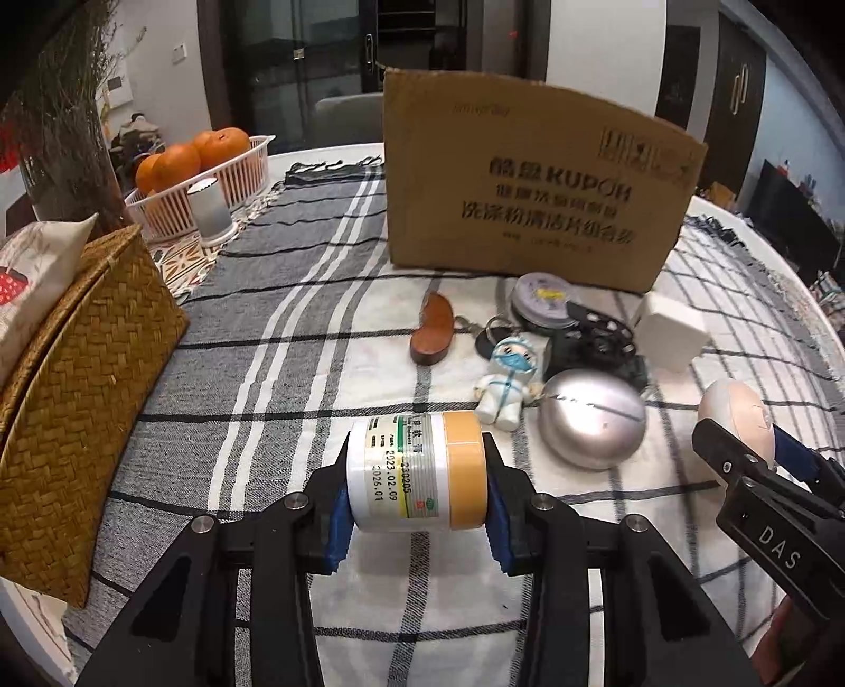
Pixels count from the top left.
Query: How wide do my fingers need to spread to hold the small masked figurine keychain located at (503, 390) in mm?
Result: 27
Query: So how far away from us is the white charger located at (670, 332) in this picture in mm?
Result: 165
Query: Determine whether the white plastic basket located at (165, 215) or the small masked figurine keychain located at (503, 390) is closer to the camera.
Result: small masked figurine keychain
Query: Please give distance of the cardboard box located at (508, 175) from the white plastic basket located at (165, 215). Report lengths in mm.
Result: 408
Query: Work out how long the small masked figurine keychain located at (503, 390) is. Report lengths in mm.
Result: 47
Query: Measure how far the white charger located at (670, 332) and the small masked figurine keychain located at (503, 390) are from each other. Report lengths in mm.
Result: 127
